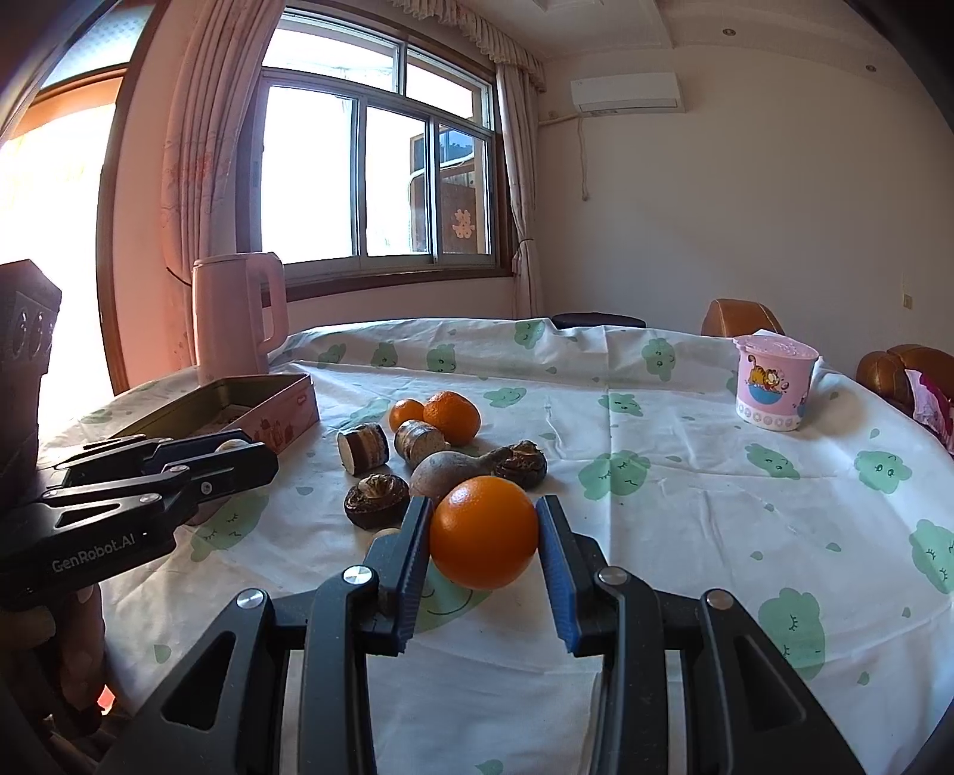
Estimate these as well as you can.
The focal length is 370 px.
**Any idea how wide the orange at pixel x=485, y=523 is?**
3.3 centimetres.

**Of the two, the orange at pixel x=485, y=523 and the pink kettle, which one is farther back?**
The pink kettle.

**How far from the pink kettle at pixel x=233, y=346 is the orange at pixel x=485, y=523?**
56.5 centimetres.

